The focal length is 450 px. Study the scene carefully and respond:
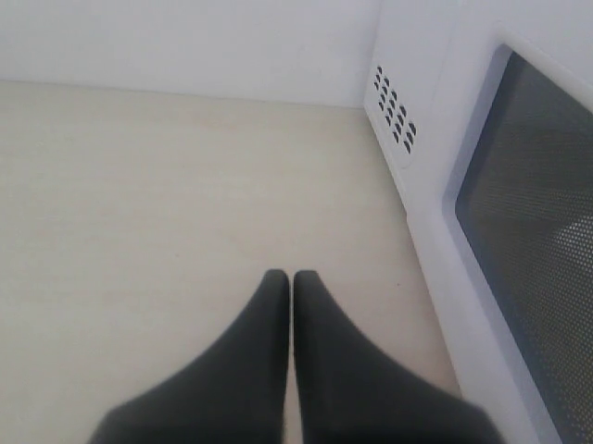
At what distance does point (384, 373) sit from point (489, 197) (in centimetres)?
26.5

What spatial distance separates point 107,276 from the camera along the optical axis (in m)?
0.365

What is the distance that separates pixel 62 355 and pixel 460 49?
0.353 meters

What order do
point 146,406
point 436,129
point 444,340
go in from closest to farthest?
point 146,406 < point 444,340 < point 436,129

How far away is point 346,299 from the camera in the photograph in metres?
0.366

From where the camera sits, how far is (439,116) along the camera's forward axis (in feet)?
1.238

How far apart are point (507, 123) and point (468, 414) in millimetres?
264

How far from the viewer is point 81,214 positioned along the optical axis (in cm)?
42.7

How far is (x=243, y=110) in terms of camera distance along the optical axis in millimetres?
651

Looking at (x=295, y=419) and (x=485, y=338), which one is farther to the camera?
(x=485, y=338)

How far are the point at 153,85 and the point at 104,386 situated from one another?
0.480m

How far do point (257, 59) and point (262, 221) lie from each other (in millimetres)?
298

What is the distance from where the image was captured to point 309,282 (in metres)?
0.105

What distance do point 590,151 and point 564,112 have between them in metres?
0.027

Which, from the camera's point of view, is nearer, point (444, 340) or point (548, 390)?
point (548, 390)

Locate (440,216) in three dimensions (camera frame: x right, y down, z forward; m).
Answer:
(0.115, 0.012, 0.360)

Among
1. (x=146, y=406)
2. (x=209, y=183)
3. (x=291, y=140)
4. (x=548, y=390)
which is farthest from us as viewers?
(x=291, y=140)

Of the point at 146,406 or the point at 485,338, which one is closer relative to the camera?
the point at 146,406

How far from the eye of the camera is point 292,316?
93mm

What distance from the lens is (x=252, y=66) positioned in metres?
0.647

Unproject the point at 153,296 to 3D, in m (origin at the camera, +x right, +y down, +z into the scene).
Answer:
(-0.109, 0.073, 0.351)

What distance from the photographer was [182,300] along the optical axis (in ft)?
1.153

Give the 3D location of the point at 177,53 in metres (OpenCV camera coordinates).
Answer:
(-0.163, -0.206, 0.636)
